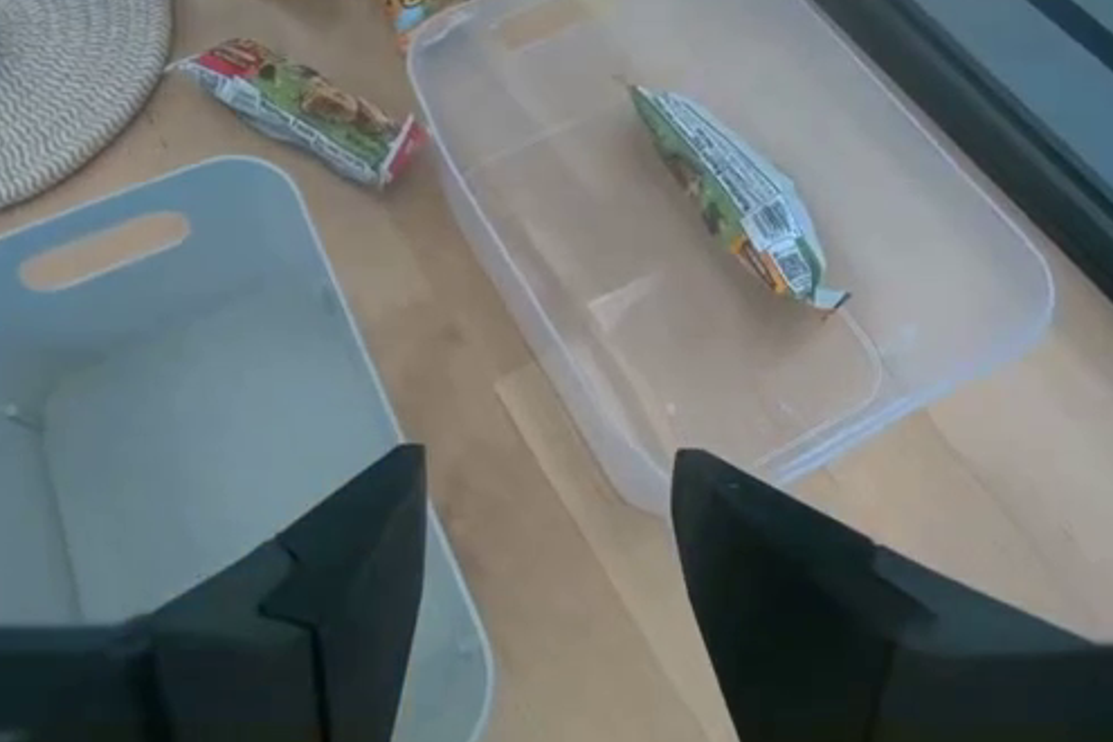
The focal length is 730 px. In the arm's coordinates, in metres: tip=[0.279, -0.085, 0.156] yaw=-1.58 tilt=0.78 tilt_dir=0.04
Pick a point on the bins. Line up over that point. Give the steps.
Bins: at (196, 394)
Going straight down, the gripper lands at: (537, 613)
Offset right in the picture ≈ -0.133 m
Offset up in the picture ≈ 0.082 m
Picture right, in the arm's axes = (cos(yaw), sin(yaw)) = (cos(-1.58), sin(-1.58)) = (-0.009, -1.000)
Picture up, in the arm's axes = (-sin(yaw), cos(yaw)) = (1.000, -0.009)
Move = offset right × picture right + offset up × picture up = -0.133 × (-0.009, -1.000) + 0.082 × (1.000, -0.009) = (0.083, 0.132) m
Target = tip + move = (0.279, -0.085) + (0.083, 0.132) = (0.362, 0.047) m
Distance to move = √(0.083² + 0.132²) = 0.156 m
Lined up before moving (within 0.02 m)? 0.156 ≥ 0.02, so no
